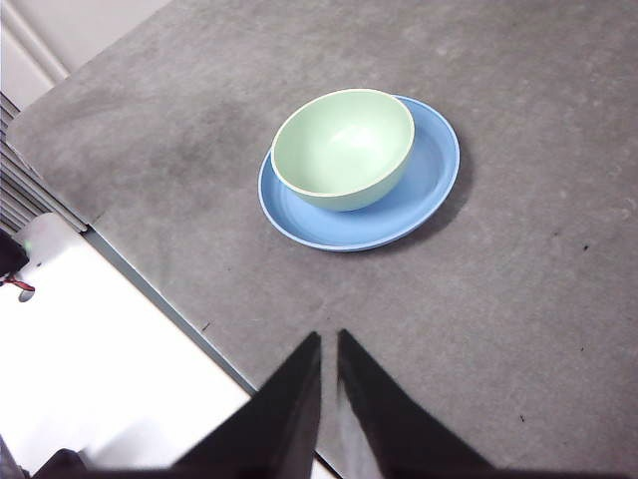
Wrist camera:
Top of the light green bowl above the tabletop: 5.7 centimetres
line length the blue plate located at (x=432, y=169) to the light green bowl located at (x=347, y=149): 8.9 centimetres
